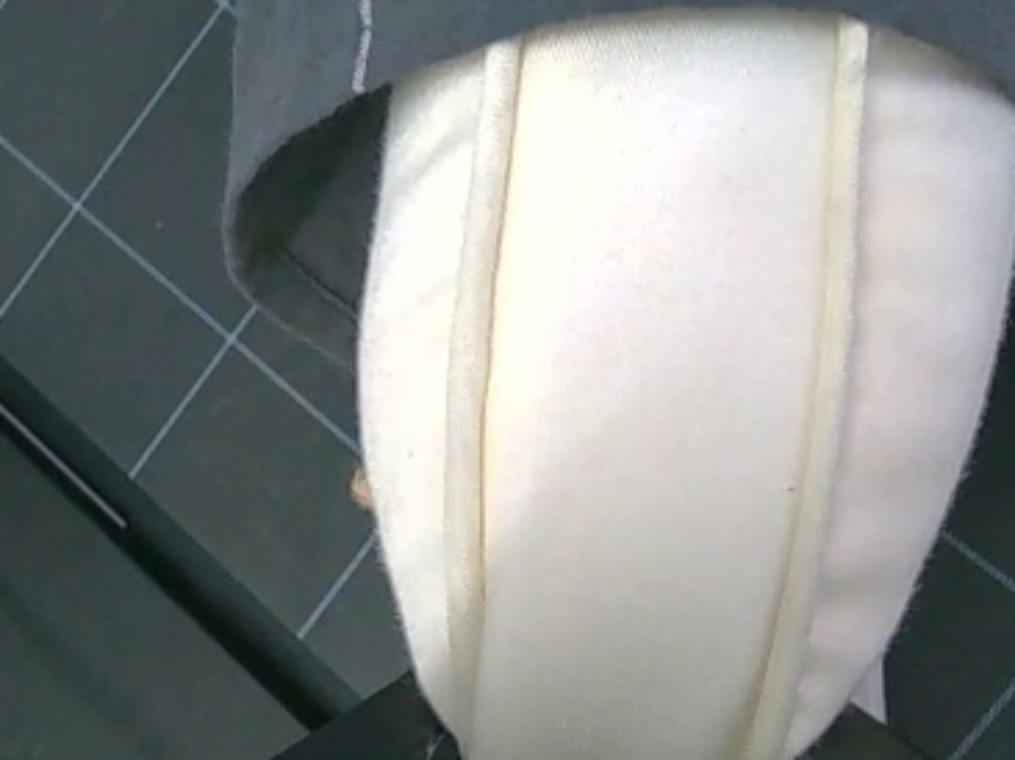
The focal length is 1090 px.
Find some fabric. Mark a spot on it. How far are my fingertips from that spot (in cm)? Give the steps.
Where the fingertips would meet: pixel (618, 621), depth ~ 14.9 cm
Fabric: pixel (680, 242), depth ~ 9.6 cm
Ahead = object depth - fingertip depth = 9.6 - 14.9 = -5.3 cm
Right of the fingertips ~ 0.6 cm
Down from the fingertips ~ -4.0 cm
Distance = sqrt(ahead**2 + right**2 + down**2) = sqrt((-5.3)**2 + 0.6**2 + (-4.0)**2) = 6.7 cm
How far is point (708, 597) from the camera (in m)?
0.09
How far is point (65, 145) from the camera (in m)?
0.48
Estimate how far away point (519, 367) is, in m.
0.10
